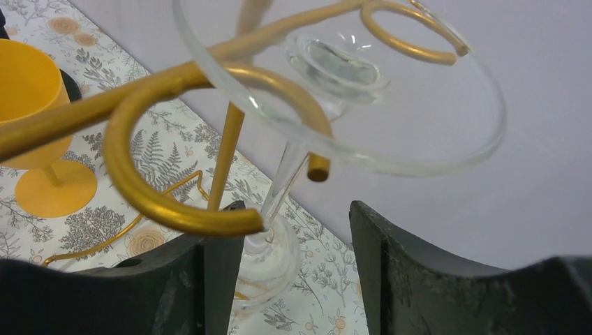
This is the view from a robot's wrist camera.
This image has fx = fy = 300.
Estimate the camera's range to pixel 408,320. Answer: Its depth is about 7.1cm.
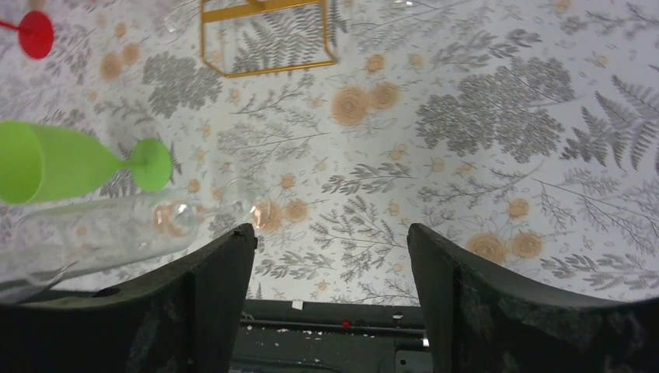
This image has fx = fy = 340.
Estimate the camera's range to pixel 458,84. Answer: Its depth is about 35.8cm.
